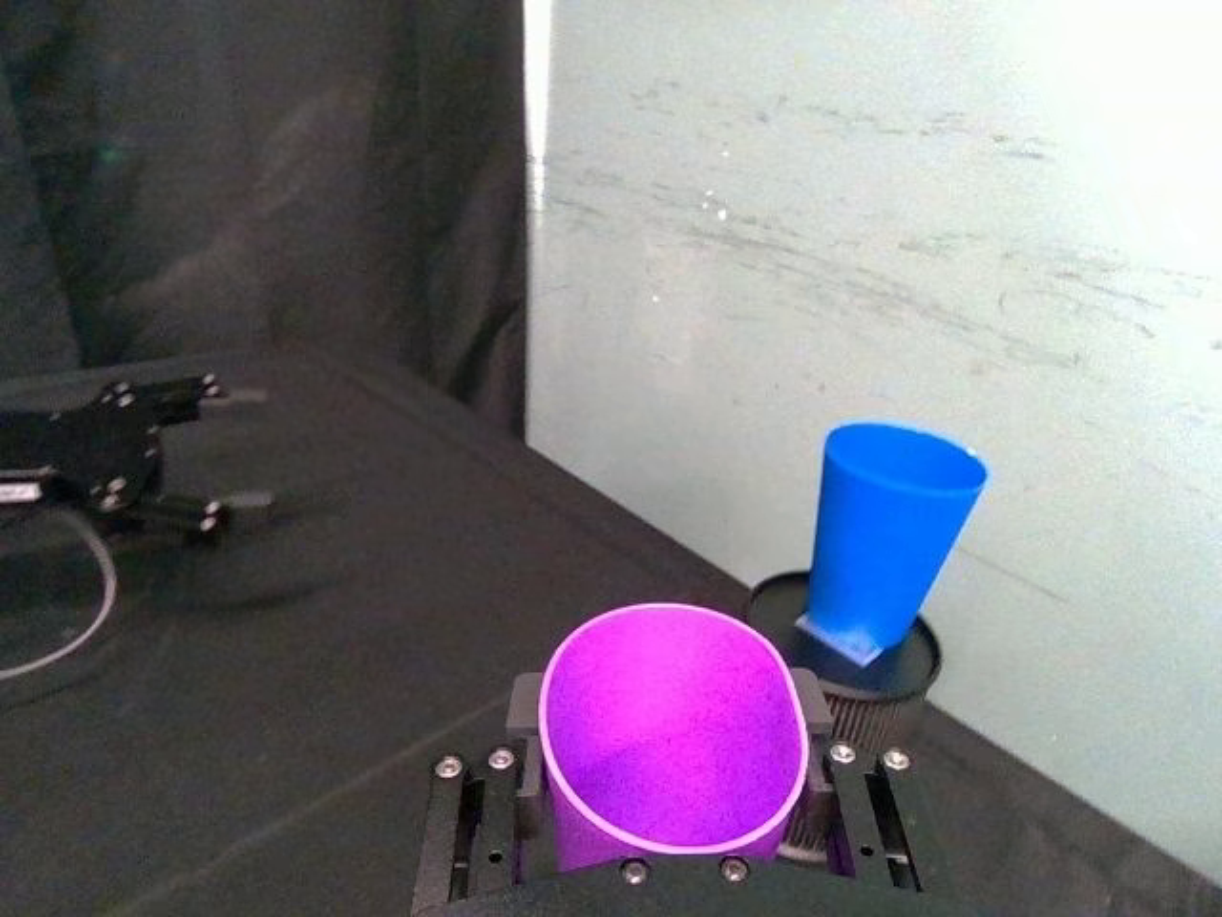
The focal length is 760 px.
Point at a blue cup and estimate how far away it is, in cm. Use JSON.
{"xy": [902, 488], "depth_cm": 27.5}
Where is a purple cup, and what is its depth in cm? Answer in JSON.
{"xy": [673, 726], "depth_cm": 16.8}
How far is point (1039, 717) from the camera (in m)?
0.649
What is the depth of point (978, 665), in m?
0.682
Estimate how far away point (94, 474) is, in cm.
35.0
